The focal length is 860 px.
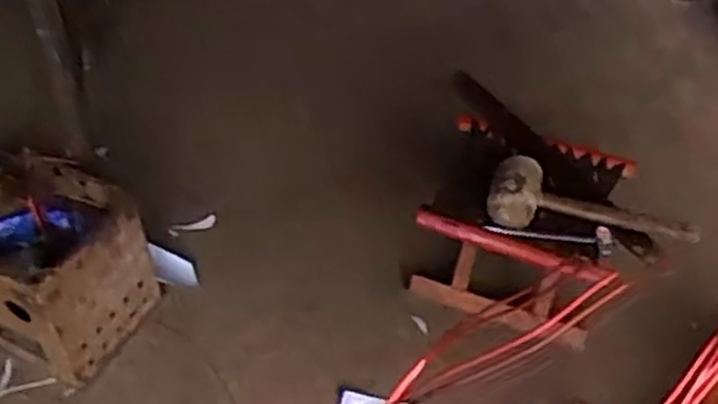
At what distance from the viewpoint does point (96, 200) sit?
1200 millimetres

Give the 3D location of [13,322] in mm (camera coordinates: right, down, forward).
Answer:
(-464, 163, 1173)

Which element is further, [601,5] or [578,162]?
[601,5]

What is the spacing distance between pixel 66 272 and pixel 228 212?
17.41 inches

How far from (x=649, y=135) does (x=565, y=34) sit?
0.853ft

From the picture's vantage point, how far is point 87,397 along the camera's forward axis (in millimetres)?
1217

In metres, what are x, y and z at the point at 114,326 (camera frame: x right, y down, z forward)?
(-0.346, 0.177, 1.225)

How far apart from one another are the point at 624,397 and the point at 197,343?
2.027ft

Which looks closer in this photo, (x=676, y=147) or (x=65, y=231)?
(x=65, y=231)

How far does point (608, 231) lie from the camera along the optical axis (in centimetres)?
117.6

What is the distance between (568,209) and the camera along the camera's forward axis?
1190 mm

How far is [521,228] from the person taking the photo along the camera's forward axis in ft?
3.82

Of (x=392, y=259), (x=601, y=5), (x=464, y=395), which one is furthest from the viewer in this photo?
(x=601, y=5)

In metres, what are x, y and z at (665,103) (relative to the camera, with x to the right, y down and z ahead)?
(0.584, -0.188, 1.619)

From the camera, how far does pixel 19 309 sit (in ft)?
3.71

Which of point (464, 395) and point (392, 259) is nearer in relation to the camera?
point (464, 395)

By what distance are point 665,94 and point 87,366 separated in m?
1.14

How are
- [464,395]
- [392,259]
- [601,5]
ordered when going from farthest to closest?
1. [601,5]
2. [392,259]
3. [464,395]

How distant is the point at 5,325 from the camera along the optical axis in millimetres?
1204

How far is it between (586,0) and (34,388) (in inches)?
47.99

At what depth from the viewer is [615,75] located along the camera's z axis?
1.66 metres

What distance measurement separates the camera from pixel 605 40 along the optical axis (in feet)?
5.53

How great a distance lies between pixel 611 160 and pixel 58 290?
2.558 feet
